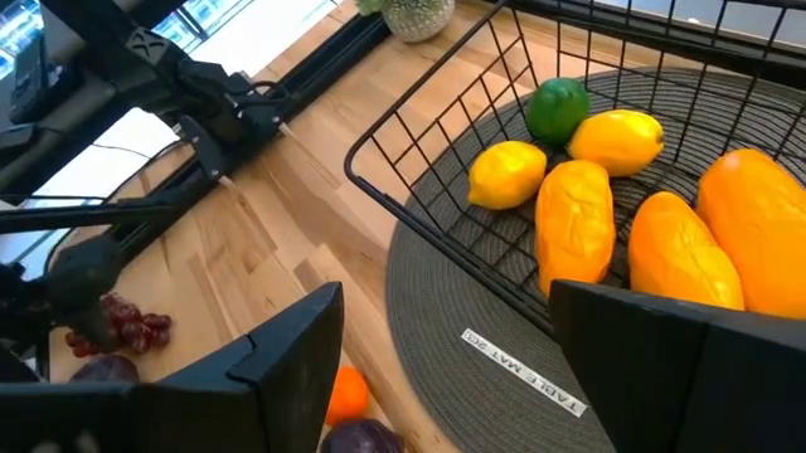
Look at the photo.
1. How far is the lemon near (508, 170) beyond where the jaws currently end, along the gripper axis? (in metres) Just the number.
0.229
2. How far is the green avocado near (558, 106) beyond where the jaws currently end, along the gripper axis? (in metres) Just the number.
0.249
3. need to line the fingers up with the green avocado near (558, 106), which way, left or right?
right
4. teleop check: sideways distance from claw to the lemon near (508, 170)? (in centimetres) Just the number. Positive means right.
6.8
